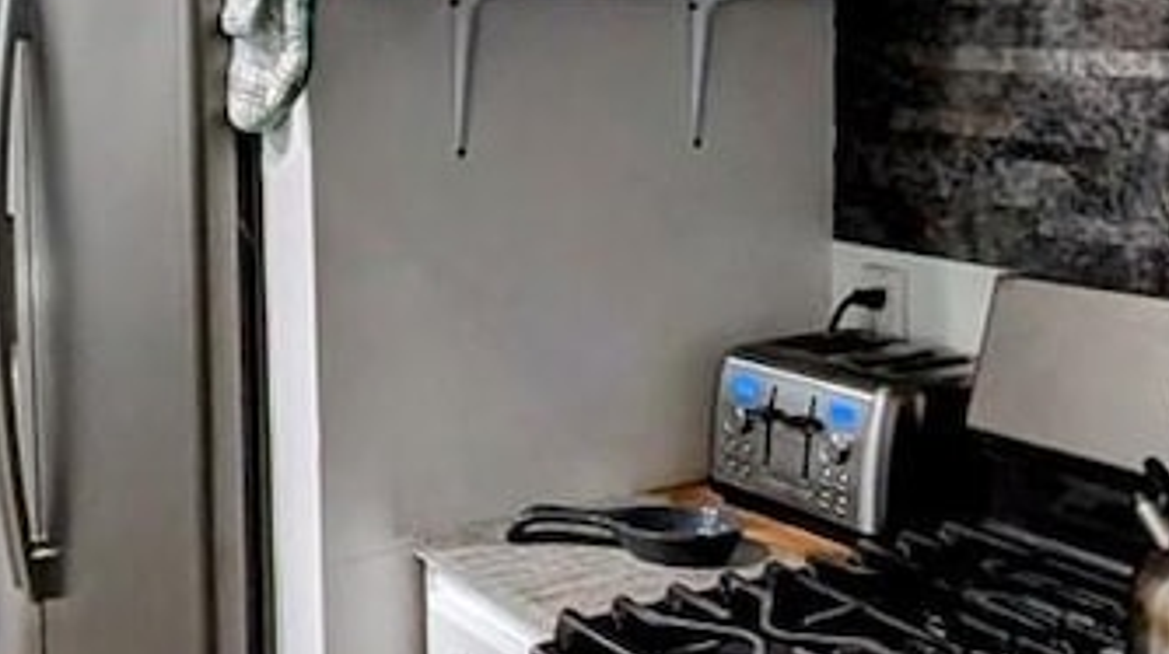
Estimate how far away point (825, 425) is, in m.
1.918
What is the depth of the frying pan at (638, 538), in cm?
188.4
